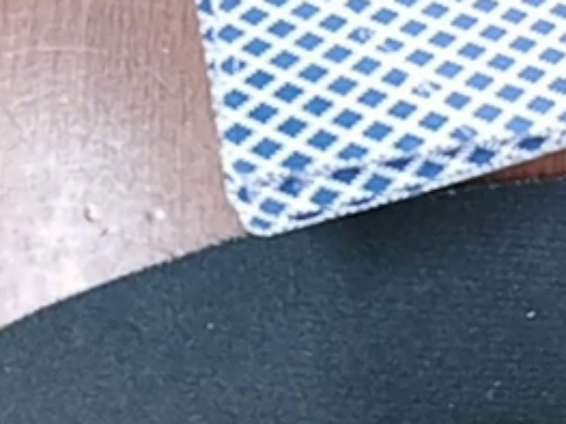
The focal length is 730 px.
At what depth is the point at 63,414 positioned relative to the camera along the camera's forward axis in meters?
0.11

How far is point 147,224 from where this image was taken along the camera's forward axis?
0.11 meters

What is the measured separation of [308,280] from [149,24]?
4.9cm

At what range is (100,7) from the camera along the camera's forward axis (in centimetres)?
11.8

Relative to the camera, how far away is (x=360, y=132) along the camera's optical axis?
8.1 cm

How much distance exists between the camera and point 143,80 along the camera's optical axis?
11.4cm

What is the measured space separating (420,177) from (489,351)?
0.03 metres

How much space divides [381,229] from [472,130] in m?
0.03

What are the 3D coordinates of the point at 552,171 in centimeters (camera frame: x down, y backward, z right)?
(-0.6, -10.3, 4.0)

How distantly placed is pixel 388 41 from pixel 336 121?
0.036 feet

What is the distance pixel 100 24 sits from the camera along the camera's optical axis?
0.12m

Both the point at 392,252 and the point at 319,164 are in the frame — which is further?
the point at 392,252

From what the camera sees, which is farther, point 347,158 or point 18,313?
point 18,313

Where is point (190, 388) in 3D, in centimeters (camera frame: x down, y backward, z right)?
(2.5, -10.4, -1.4)

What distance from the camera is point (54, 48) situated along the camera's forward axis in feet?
0.39

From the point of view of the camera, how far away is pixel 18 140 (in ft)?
0.38

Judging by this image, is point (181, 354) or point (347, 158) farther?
point (181, 354)

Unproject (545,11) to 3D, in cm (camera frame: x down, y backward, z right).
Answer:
(-2.3, -7.9, 3.0)

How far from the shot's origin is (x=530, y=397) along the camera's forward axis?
0.318 feet
